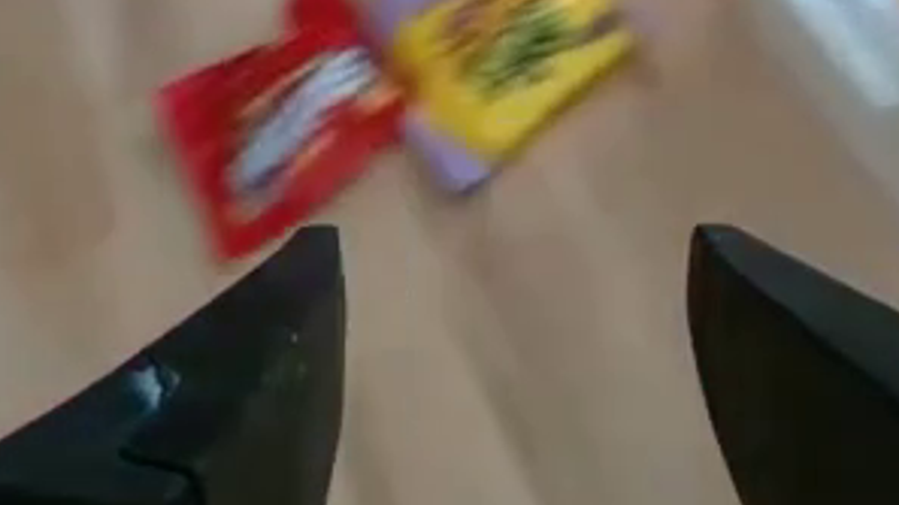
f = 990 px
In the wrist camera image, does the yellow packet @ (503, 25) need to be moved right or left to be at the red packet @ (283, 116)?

left

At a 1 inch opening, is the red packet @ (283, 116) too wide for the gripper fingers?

yes

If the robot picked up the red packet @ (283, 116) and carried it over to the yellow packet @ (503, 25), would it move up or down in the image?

up

